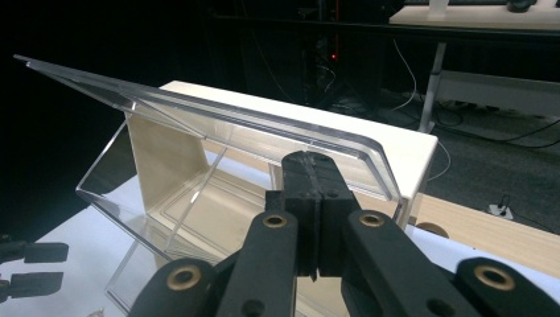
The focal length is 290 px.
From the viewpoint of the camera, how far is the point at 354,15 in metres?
1.452

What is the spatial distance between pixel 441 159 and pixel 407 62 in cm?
61.5

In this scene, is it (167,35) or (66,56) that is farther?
(167,35)

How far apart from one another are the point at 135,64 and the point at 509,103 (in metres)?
1.603

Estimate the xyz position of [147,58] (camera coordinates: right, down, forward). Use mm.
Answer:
(-467, -351, 1010)

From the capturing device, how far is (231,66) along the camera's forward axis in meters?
1.432

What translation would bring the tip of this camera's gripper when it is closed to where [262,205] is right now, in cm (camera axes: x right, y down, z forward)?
(-2.8, 4.6, 20.4)

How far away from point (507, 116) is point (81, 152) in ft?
7.003

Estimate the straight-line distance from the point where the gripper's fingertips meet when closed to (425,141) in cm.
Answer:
10.8

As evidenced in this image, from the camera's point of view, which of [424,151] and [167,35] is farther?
[167,35]

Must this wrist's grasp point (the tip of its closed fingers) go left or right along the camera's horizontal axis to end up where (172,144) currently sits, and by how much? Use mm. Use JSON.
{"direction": "left", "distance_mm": 131}

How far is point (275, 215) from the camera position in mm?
73

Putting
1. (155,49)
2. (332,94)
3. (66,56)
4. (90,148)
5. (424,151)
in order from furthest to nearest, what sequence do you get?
(332,94), (155,49), (90,148), (66,56), (424,151)

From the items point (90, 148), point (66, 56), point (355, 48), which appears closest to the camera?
point (66, 56)

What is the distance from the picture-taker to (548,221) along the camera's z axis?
1114 millimetres

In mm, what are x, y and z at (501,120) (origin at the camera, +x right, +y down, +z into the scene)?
(1299, -218, 1669)

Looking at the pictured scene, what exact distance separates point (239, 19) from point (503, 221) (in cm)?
114.5

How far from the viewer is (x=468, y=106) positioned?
1.816m

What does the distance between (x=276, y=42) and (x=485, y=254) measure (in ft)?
4.211

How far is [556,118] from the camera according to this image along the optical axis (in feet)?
5.271

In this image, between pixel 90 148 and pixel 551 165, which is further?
pixel 551 165

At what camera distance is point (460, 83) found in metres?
1.406

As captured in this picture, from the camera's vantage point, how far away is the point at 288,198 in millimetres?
79

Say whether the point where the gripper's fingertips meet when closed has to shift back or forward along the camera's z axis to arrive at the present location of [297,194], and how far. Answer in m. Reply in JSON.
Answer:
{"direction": "back", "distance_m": 0.031}

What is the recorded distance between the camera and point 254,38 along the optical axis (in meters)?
1.440

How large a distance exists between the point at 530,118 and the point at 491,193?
2.470 ft

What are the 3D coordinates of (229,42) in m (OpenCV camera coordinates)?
(-0.241, -0.552, 1.374)
